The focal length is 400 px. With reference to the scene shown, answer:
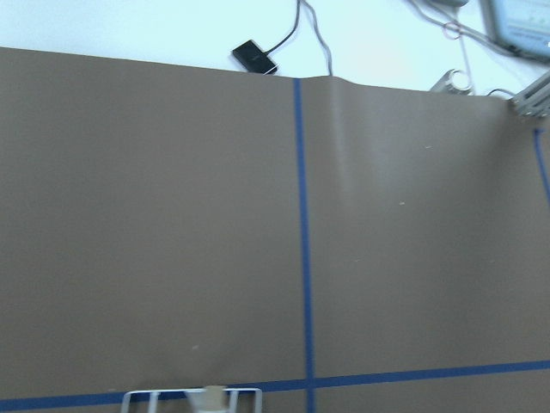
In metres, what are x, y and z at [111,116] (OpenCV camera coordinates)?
(-0.202, -0.113, 0.493)

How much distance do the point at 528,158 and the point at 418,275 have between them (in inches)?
11.43

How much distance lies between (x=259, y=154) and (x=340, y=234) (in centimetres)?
14.7

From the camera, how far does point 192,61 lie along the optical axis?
26.12 inches

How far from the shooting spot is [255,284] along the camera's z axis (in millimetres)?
464

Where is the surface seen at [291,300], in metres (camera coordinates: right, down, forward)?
(0.020, 0.108, 0.467)

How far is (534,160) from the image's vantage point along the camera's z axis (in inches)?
24.61

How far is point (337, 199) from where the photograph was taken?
52.5cm

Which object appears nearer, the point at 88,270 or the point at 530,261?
the point at 88,270

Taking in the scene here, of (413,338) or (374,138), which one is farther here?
(374,138)

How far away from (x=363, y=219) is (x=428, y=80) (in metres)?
0.41

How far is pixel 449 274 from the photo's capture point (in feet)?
1.72

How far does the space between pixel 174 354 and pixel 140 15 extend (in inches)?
21.71

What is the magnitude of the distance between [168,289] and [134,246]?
62 mm

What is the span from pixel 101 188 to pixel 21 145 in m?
0.10

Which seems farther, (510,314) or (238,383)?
(510,314)

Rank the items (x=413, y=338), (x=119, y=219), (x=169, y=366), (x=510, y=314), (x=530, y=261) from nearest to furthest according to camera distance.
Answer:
(x=169, y=366)
(x=119, y=219)
(x=413, y=338)
(x=510, y=314)
(x=530, y=261)

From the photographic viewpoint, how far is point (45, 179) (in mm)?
450

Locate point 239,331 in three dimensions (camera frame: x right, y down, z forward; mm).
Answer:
(-40, 137, 442)

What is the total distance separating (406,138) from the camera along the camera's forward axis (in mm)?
583

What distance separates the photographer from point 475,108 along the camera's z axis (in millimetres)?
634

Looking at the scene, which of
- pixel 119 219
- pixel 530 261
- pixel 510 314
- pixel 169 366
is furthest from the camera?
pixel 530 261

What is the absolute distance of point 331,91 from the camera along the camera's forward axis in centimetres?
58.2
